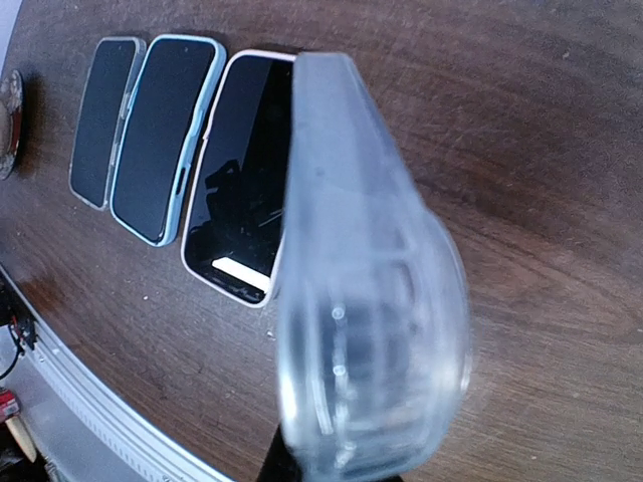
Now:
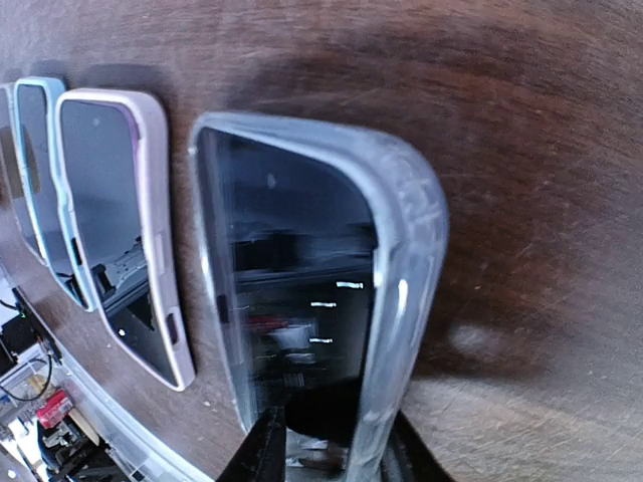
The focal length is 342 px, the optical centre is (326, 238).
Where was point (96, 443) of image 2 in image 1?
[32, 459]
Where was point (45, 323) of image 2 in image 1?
[31, 300]
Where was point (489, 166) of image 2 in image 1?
[515, 128]
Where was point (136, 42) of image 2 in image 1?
[322, 39]
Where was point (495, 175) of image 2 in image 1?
[517, 132]
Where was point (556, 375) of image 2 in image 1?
[553, 242]
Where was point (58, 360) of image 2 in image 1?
[31, 345]
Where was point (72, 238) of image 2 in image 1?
[185, 166]
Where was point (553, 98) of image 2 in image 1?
[539, 104]
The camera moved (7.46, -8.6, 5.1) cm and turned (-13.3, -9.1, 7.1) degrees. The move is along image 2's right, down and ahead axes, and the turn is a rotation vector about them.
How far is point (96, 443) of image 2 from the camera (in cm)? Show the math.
Match in image 1: (32, 459)
Lens distortion: too large to triangulate
Depth ≈ 73.6 cm
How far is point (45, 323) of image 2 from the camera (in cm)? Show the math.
Match in image 1: (31, 300)
Lens distortion: too large to triangulate
Depth ≈ 39.4 cm
